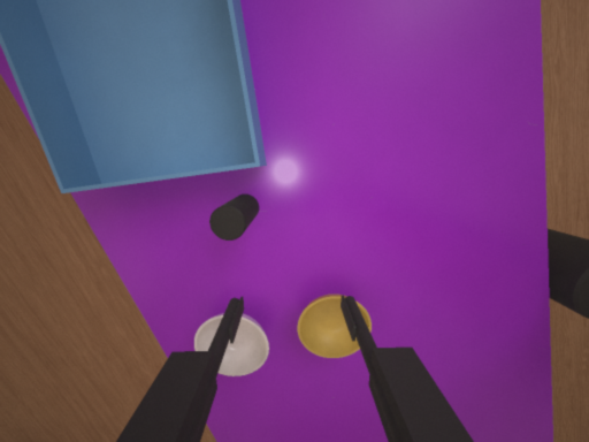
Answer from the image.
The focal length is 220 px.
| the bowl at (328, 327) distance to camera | 289 millimetres. |
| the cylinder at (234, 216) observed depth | 183 millimetres. |
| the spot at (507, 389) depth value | 319 millimetres. |
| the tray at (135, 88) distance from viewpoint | 219 millimetres. |
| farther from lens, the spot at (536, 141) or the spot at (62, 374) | The spot at (62, 374). |
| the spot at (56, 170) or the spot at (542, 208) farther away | The spot at (542, 208). |
